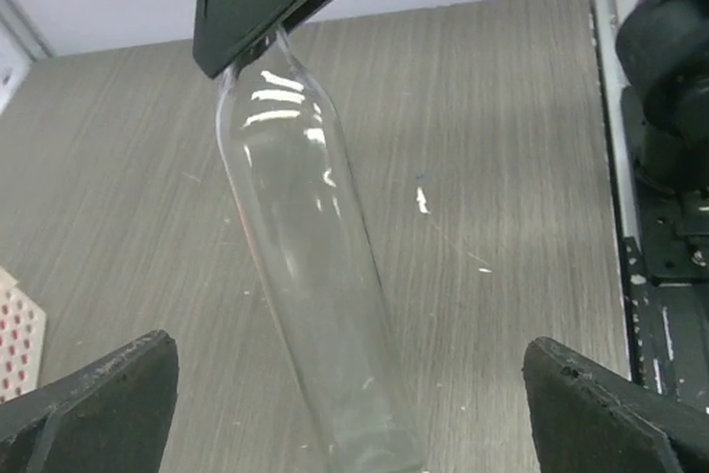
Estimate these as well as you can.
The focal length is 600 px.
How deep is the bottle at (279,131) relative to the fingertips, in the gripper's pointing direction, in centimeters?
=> 14 cm or so.
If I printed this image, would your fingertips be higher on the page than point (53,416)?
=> Yes.
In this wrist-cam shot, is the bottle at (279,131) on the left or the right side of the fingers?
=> I'm going with left.
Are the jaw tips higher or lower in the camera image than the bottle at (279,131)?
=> In the camera image, the jaw tips appear lower than the bottle at (279,131).
